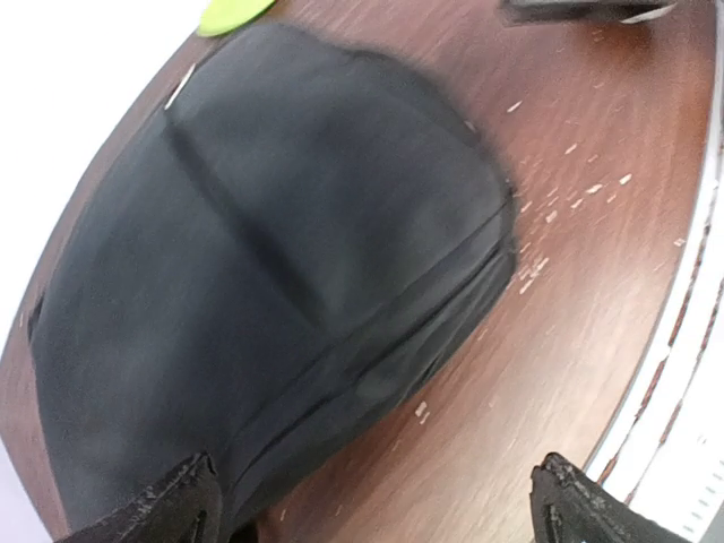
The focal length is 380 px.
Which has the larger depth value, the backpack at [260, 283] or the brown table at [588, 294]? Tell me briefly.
The brown table is deeper.
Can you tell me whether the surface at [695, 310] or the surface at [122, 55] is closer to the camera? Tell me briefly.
The surface at [695, 310].
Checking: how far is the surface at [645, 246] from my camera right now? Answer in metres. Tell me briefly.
Estimated at 0.243 meters.
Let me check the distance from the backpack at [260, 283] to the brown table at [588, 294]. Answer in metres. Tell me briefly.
Best guess: 0.223 meters.
